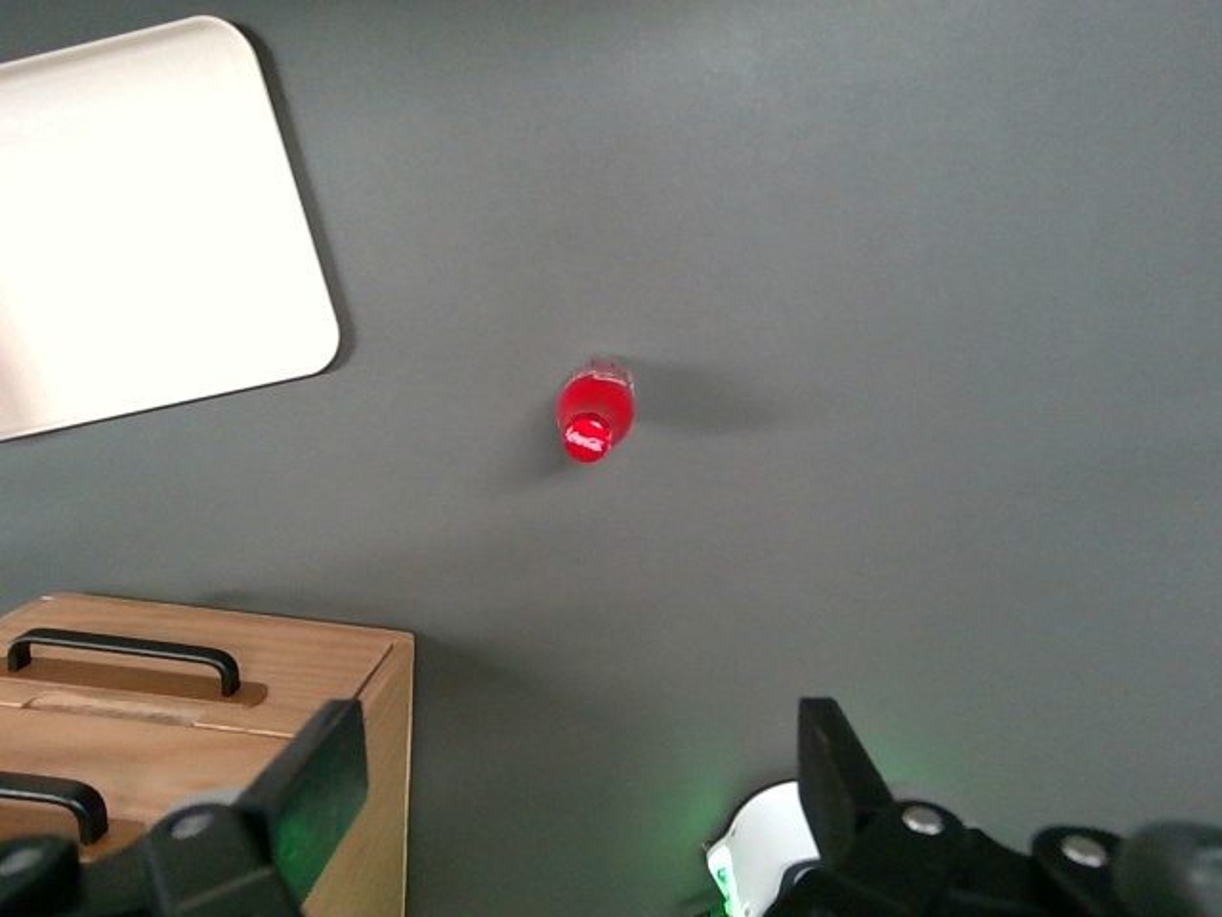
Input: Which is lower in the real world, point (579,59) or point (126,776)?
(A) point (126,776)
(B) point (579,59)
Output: (B) point (579,59)
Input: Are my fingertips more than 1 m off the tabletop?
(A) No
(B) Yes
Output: (A) No
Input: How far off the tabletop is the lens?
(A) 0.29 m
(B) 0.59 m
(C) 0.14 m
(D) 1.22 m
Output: (B) 0.59 m
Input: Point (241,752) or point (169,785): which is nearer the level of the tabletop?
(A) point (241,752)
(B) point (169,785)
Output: (A) point (241,752)
